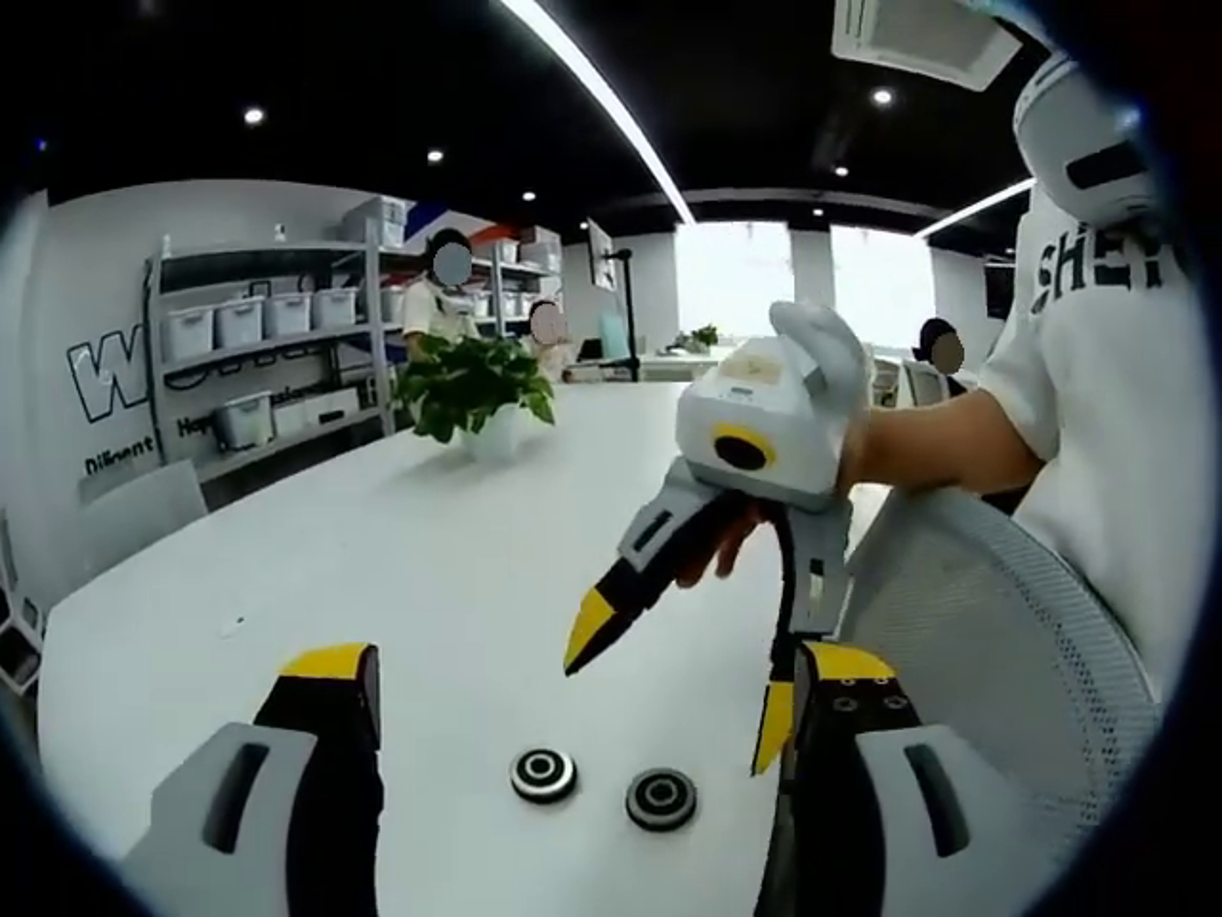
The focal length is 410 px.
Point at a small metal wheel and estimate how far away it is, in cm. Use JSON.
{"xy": [659, 801], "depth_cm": 17.3}
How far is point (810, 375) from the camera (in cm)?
13.3
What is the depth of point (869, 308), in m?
4.407
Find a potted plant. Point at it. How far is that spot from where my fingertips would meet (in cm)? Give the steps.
Where the fingertips would meet: pixel (614, 655), depth ≈ 11.6 cm
Potted plant: pixel (468, 386), depth ≈ 79.4 cm
Ahead = object depth − fingertip depth = 79.4 − 11.6 = 67.8 cm
Right of the fingertips ≈ -28.1 cm
Down from the fingertips ≈ -22.3 cm
Distance = √(ahead² + right² + down²) = √(67.8² + (-28.1)² + (-22.3)²) = 76.7 cm
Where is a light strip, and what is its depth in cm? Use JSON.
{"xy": [638, 142], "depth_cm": 247.5}
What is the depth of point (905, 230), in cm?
372.5
